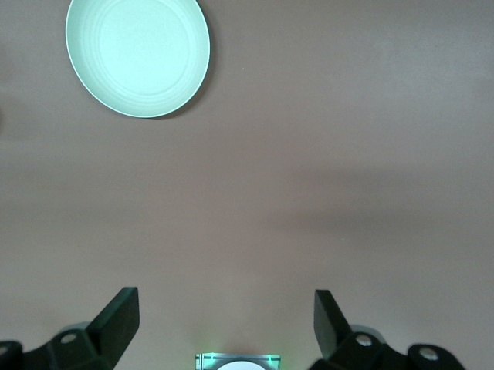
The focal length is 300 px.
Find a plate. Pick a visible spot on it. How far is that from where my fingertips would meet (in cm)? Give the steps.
Where the fingertips would meet: at (229, 294), depth: about 16.4 cm
Plate: at (140, 52), depth: about 49.7 cm
Forward = object depth - fingertip depth = 49.7 - 16.4 = 33.3 cm
Right of the fingertips: about -17.2 cm
Down from the fingertips: about -28.5 cm
Straight-line distance = sqrt(forward^2 + right^2 + down^2) = sqrt(33.3^2 + (-17.2)^2 + (-28.5)^2) = 47.1 cm
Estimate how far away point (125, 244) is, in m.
0.597
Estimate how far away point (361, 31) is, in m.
0.498
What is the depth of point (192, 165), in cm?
55.5
